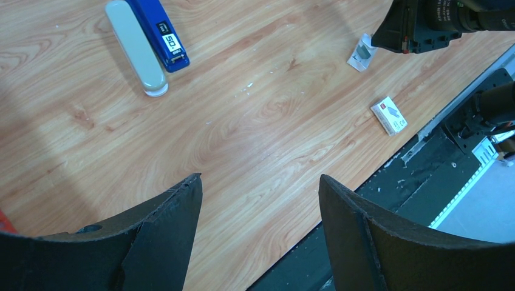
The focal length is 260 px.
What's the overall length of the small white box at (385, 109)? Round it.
0.06 metres
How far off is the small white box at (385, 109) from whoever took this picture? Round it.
0.40 metres
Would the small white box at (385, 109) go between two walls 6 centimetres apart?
yes
